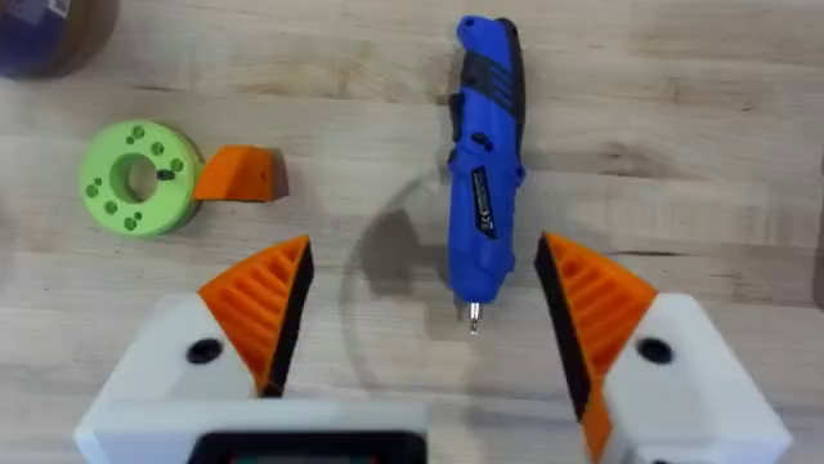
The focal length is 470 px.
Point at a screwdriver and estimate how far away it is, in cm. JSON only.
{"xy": [486, 155], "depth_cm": 32.5}
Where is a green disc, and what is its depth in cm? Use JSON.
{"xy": [137, 177], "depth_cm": 37.1}
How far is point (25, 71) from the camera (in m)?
0.347
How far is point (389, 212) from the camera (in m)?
0.369
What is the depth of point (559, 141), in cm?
36.3
